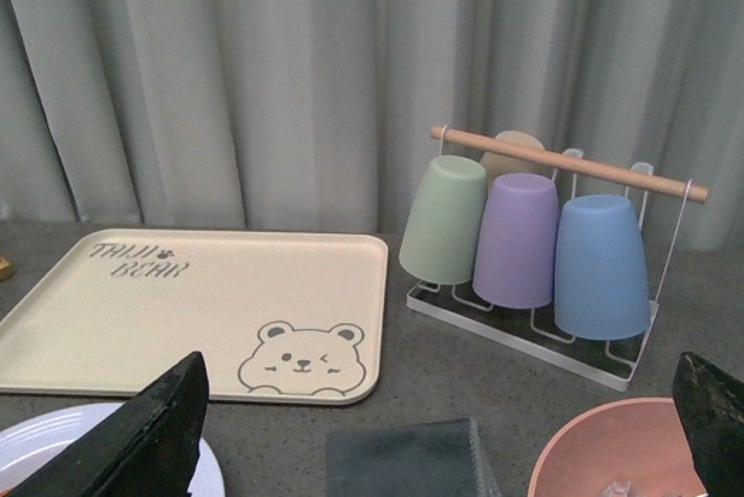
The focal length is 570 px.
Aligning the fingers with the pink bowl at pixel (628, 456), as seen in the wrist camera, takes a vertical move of 0.240 m down.
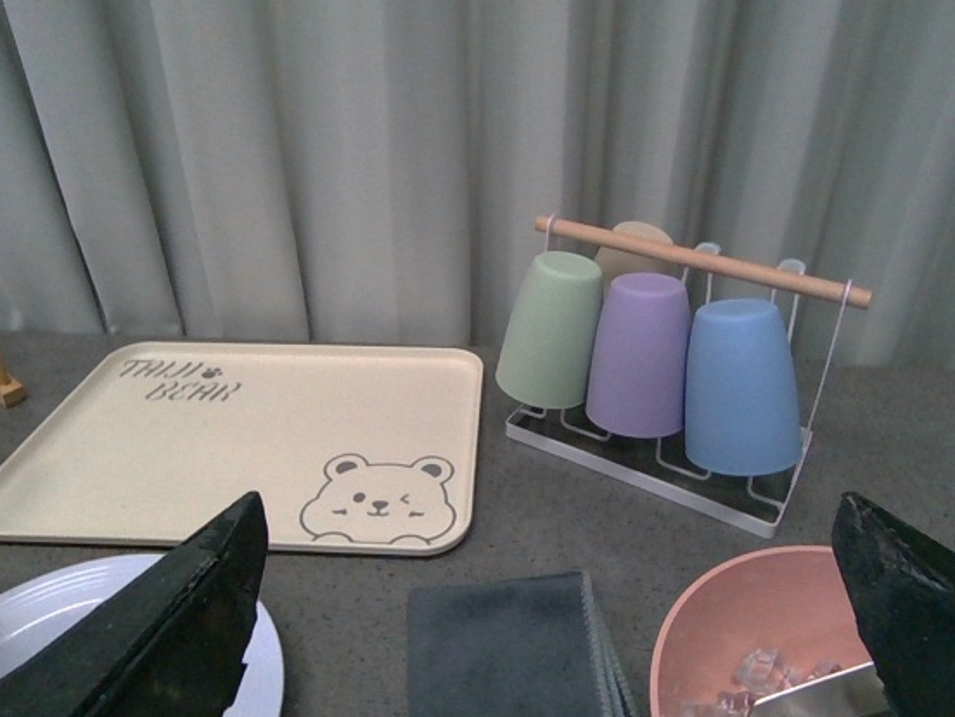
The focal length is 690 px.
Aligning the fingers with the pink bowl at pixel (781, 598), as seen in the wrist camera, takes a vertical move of 0.226 m down.
